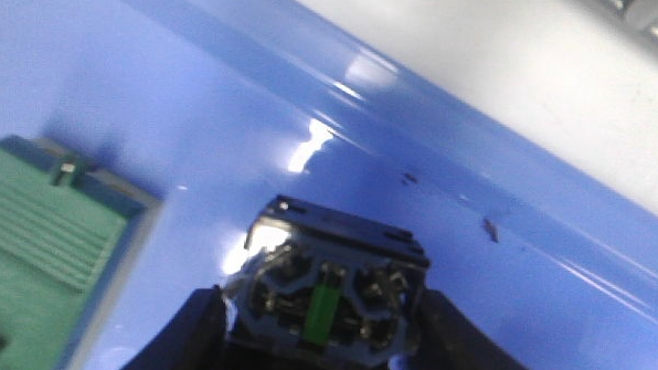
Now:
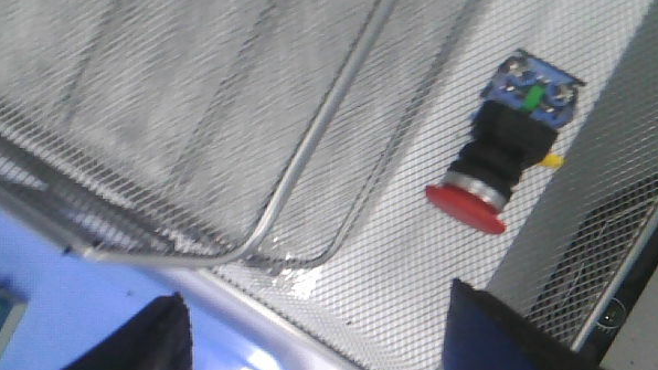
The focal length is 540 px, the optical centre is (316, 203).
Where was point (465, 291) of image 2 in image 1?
on the gripper
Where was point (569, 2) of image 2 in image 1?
out of view
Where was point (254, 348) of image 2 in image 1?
out of view
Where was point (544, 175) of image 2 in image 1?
out of view
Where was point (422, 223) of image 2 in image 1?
out of view
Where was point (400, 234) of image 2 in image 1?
out of view
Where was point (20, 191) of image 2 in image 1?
out of view
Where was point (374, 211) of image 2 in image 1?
out of view
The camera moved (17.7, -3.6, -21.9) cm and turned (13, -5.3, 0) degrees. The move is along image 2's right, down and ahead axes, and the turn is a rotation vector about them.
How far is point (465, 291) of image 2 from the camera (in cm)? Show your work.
Same point in image 1: it moves with the camera, so can't triangulate
Depth ≈ 11.4 cm
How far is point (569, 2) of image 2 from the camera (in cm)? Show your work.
Same point in image 1: out of view, so can't triangulate
Depth ≈ 34.2 cm
